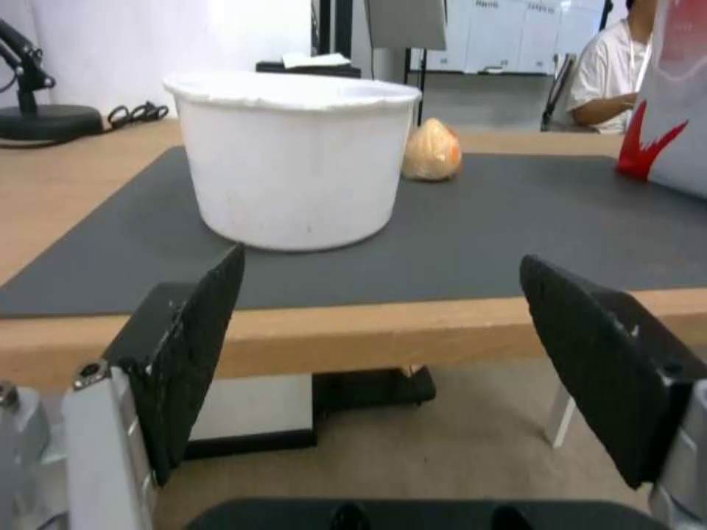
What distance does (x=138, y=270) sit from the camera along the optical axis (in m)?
0.266

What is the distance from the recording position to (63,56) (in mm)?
708

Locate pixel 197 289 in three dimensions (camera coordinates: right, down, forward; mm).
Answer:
(-43, 5, 98)

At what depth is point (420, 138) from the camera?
0.461 m

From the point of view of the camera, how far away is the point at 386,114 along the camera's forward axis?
0.277 metres

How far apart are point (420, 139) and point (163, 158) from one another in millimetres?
359

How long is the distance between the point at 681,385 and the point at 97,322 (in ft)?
0.905

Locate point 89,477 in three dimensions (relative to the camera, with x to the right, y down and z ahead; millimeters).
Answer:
(-45, 27, 59)

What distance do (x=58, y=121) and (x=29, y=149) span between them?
0.069 meters

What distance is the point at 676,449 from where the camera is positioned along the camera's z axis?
74mm

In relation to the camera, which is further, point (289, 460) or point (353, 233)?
point (289, 460)

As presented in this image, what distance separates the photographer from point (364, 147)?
278 mm

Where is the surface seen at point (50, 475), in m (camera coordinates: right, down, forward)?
(-0.060, 0.031, 0.070)

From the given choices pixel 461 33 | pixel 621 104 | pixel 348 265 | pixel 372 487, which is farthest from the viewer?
pixel 461 33

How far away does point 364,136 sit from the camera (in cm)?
27.3

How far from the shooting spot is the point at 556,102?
2.077 m

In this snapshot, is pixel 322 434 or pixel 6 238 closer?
pixel 6 238

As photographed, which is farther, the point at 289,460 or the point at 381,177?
the point at 289,460

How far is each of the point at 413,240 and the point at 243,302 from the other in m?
0.164

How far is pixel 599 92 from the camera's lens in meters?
1.859

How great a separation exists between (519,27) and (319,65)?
275.0 cm

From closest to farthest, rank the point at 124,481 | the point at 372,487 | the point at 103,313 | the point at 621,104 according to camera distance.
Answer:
the point at 124,481 < the point at 103,313 < the point at 372,487 < the point at 621,104

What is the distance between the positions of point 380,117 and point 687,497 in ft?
0.785
